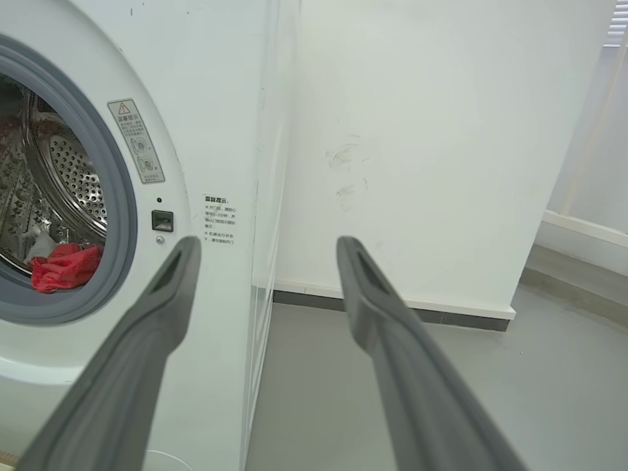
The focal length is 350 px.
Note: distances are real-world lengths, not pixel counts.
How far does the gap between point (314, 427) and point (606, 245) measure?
4.471 ft

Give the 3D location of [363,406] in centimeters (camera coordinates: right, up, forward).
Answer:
(10.3, -36.6, 76.8)

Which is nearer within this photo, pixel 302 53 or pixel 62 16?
pixel 62 16

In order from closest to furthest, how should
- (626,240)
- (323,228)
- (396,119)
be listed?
(396,119), (323,228), (626,240)

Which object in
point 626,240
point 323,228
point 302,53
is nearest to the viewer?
point 302,53

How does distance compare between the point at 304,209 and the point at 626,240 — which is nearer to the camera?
the point at 304,209

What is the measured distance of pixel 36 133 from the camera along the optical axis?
2.231 ft

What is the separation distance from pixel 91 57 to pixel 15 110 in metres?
0.535

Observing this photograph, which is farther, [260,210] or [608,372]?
[608,372]

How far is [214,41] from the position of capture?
0.862 ft

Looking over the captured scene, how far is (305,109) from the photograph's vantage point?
0.861 meters

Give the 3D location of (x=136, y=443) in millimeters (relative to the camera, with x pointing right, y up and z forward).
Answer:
(-33, -39, 61)

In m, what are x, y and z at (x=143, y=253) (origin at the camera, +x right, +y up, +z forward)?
(-0.187, -0.020, 0.359)

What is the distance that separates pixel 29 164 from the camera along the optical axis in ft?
2.223

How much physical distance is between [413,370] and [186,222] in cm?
31.0

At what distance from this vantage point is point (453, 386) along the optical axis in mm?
69

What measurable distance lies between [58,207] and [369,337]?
87.6cm

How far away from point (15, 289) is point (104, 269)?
192 mm

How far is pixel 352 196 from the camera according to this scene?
3.093 ft

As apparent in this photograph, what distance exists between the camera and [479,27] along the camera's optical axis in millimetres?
788

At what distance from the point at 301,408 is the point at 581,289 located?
1117mm

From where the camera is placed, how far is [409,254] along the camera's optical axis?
0.996 meters

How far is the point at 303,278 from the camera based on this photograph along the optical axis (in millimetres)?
1038
